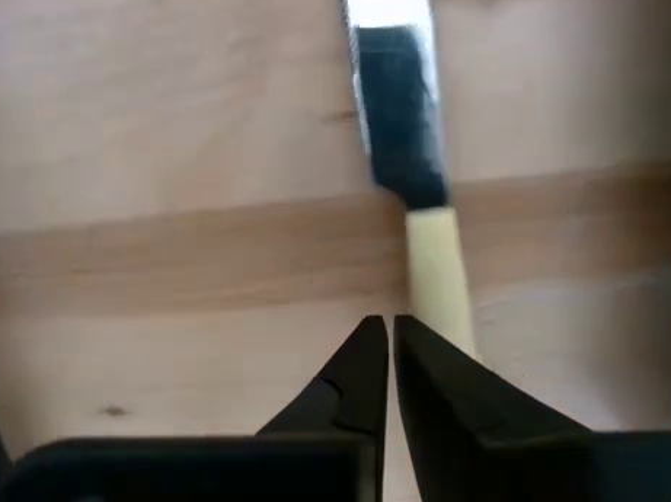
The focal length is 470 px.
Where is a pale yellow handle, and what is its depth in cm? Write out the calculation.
Pixel: (441, 303)
Opposite edges: (411, 289), (466, 282)
Span in the image = √((466 - 411)² + (289 - 282)²) = 55 px
Physical span ≈ 1.3 cm
Distance = focal length · physical span / span in the image = 470 · 1.3 / 55 = 11.1 cm
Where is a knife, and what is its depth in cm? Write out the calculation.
Pixel: (386, 5)
Opposite edges: (373, 174), (441, 165)
Span in the image = √((441 - 373)² + (174 - 165)²) = 69 px
Physical span ≈ 1.5 cm
Distance = focal length · physical span / span in the image = 470 · 1.5 / 69 = 10.2 cm
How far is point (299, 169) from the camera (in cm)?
11.2
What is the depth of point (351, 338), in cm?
9.2
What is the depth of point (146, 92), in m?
0.107
